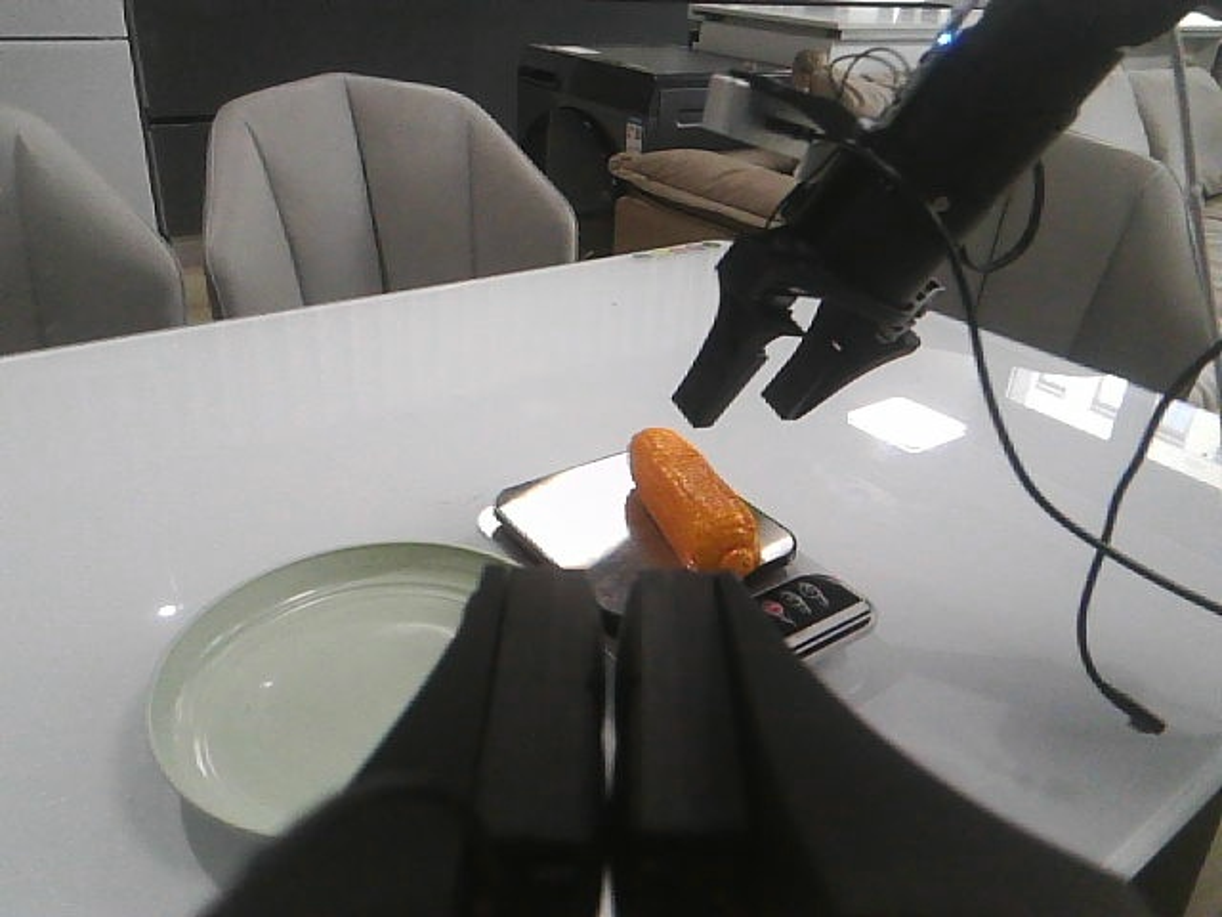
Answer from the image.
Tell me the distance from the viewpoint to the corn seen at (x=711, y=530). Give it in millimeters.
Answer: approx. 476 mm
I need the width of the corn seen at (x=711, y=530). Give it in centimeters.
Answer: approx. 4.3 cm
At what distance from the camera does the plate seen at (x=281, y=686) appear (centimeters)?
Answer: approx. 45.0 cm
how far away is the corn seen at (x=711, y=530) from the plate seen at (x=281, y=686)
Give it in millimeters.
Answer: approx. 222 mm
